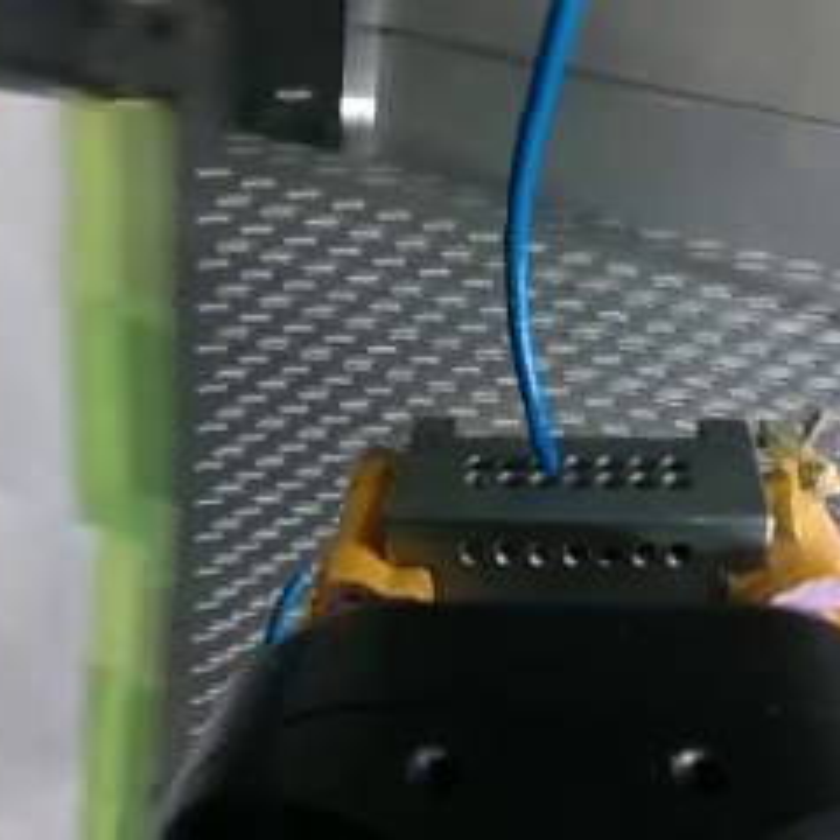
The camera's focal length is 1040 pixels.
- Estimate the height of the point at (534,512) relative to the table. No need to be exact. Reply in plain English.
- The point at (534,512) is 323 millimeters above the table.
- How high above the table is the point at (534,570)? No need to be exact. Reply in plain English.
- The point at (534,570) is 324 millimeters above the table.
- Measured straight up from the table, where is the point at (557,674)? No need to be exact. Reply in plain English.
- Measured up from the table, the point at (557,674) is at 360 millimeters.
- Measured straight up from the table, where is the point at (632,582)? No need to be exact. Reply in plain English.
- Measured up from the table, the point at (632,582) is at 323 millimeters.
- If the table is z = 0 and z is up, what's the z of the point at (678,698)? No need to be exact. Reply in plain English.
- The point at (678,698) is 361 millimeters above the table.
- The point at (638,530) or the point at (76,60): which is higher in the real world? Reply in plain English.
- Of the point at (638,530) and the point at (76,60), the point at (638,530) is higher.
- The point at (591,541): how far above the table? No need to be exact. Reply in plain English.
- Relative to the table, the height of the point at (591,541) is 323 millimeters.
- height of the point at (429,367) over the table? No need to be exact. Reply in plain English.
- The point at (429,367) is 0 millimeters above the table.
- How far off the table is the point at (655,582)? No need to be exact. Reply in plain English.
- Measured up from the table, the point at (655,582) is at 322 millimeters.
